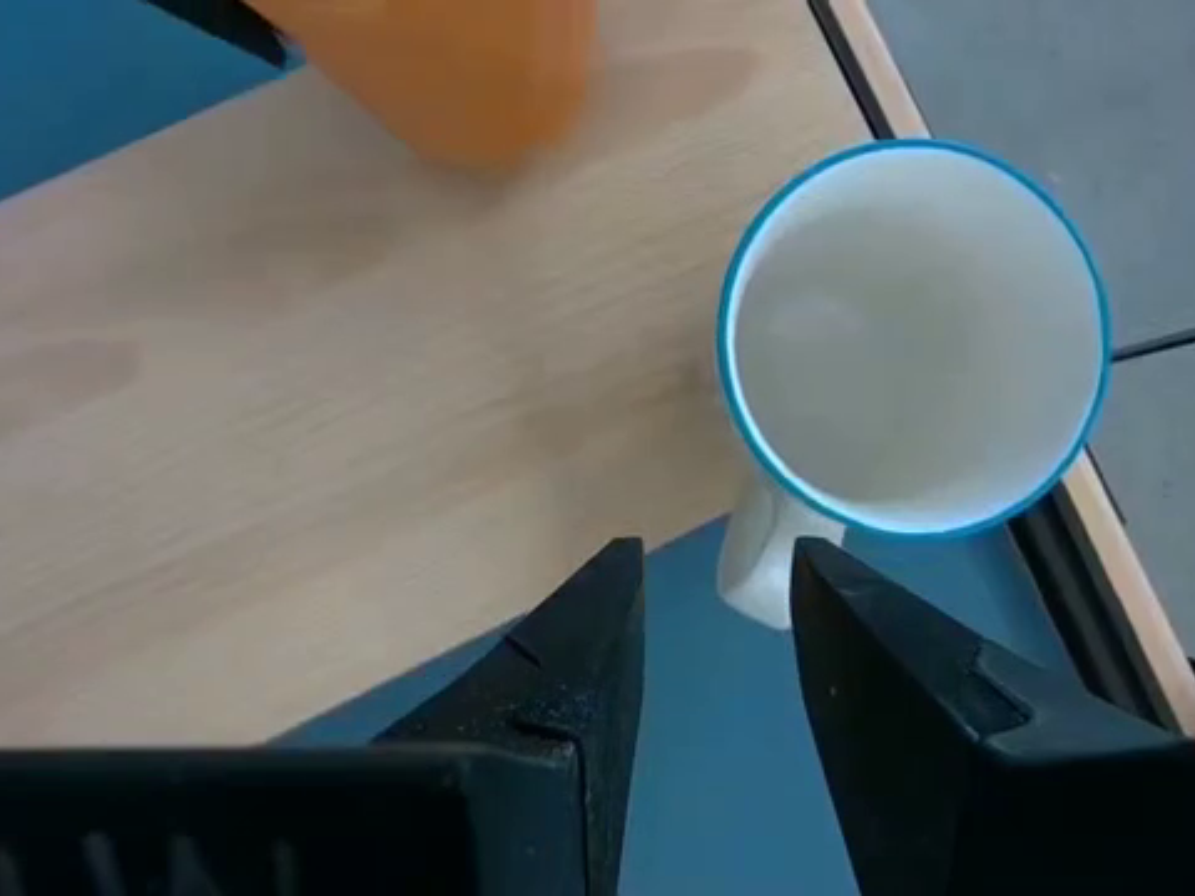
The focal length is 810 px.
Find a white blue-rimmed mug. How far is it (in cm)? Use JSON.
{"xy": [967, 389], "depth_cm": 19.5}
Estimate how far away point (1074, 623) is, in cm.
32.8
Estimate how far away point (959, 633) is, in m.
0.08
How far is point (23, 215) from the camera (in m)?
0.26
